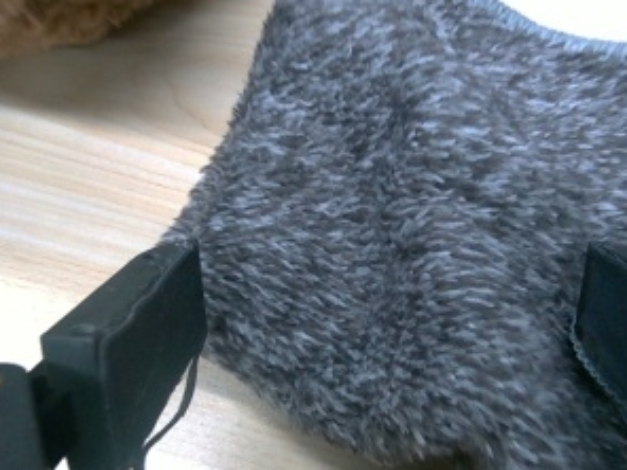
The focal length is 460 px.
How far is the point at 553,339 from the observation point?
0.09 meters

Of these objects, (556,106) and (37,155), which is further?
(37,155)

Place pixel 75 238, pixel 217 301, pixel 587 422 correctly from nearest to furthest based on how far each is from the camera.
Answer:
pixel 587 422
pixel 217 301
pixel 75 238

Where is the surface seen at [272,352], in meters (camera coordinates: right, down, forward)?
(-0.008, 0.024, 0.096)

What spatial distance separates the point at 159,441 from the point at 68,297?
0.05 m

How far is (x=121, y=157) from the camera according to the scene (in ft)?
0.50

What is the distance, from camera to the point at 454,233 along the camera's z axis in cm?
9.3

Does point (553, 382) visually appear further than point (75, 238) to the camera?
No

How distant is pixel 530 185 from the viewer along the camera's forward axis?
9.7 cm

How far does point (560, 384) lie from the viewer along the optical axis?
8.1 cm

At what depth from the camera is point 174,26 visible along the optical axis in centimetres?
17.0

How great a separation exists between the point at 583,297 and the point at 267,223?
0.07 m

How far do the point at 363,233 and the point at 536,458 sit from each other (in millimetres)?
55

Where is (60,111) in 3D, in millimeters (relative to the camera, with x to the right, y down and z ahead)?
(-86, -42, 162)

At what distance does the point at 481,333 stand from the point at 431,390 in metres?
0.01

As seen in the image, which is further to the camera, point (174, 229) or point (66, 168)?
point (66, 168)

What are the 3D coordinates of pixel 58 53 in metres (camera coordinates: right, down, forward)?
(-0.092, -0.066, 0.172)

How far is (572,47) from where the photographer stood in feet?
0.42

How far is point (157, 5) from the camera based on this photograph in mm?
175

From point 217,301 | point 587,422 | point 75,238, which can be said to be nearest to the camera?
point 587,422

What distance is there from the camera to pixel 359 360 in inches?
3.57

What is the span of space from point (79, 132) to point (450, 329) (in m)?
0.14

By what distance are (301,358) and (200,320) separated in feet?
0.07
